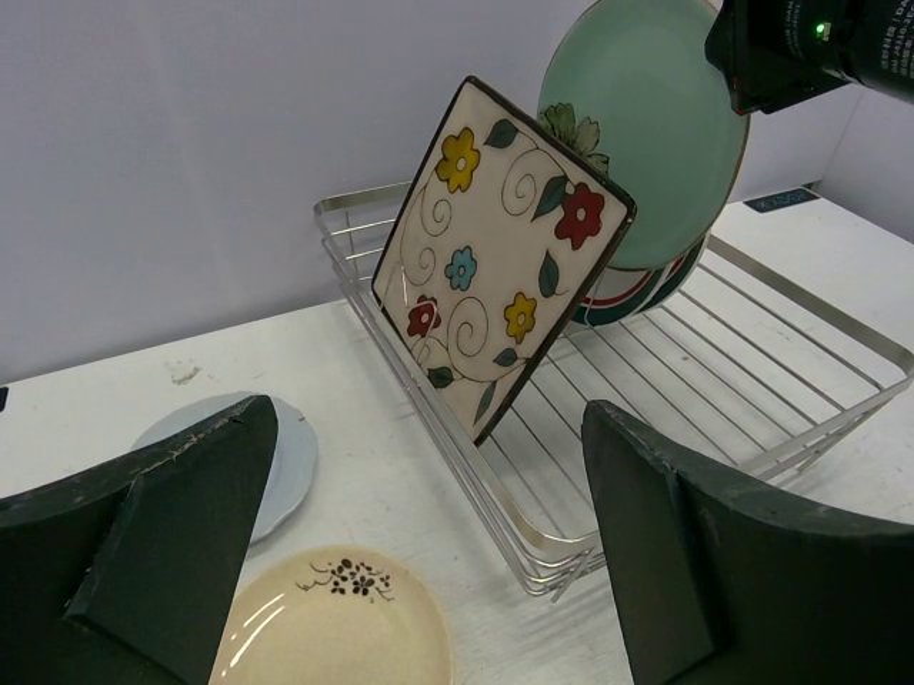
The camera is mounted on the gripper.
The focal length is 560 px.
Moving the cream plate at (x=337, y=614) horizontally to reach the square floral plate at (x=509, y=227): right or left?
right
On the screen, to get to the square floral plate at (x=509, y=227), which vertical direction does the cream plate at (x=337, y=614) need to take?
up
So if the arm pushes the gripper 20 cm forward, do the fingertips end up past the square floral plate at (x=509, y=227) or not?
no
